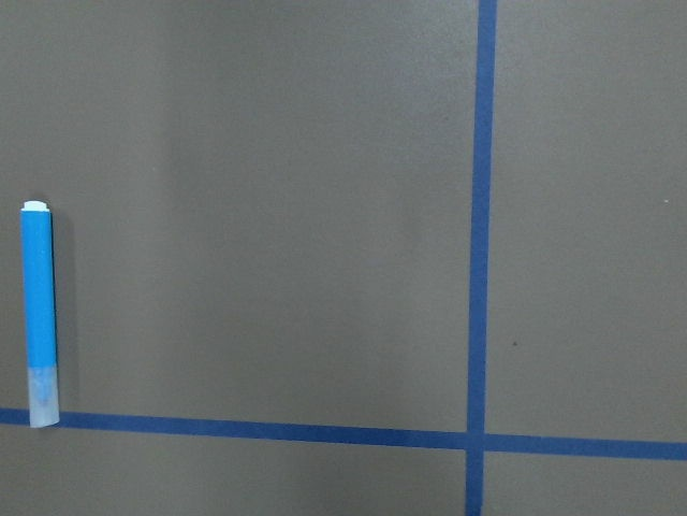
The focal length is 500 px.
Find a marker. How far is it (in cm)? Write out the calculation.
Pixel: (37, 219)
Edges: (35, 200), (44, 425)
Size in pixels = √((44 - 35)² + (425 - 200)²) = 225 px
Actual size ≈ 13.6 cm
Depth = focal length × actual size / size in pixels = 500 × 13.6 / 225 = 30.2 cm
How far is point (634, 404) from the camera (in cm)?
27.7
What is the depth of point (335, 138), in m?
0.29
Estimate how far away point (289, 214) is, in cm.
29.1
